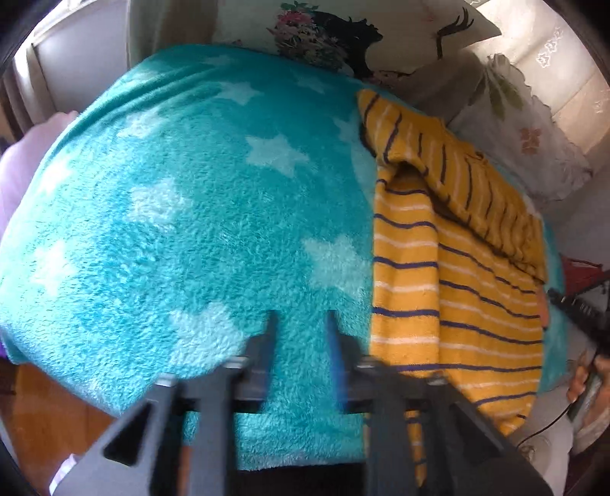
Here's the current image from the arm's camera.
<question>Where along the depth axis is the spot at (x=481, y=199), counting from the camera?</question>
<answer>0.236 m</answer>
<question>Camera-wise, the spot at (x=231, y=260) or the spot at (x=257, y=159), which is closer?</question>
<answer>The spot at (x=231, y=260)</answer>
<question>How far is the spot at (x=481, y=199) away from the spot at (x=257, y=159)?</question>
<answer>0.278 m</answer>
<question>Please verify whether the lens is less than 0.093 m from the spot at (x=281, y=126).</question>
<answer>Nope</answer>
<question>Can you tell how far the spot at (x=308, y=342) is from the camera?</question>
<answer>0.152 m</answer>
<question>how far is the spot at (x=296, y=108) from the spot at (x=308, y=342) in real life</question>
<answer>0.247 m</answer>
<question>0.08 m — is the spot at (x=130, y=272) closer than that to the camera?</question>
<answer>Nope</answer>
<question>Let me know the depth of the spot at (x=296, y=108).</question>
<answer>0.238 m</answer>
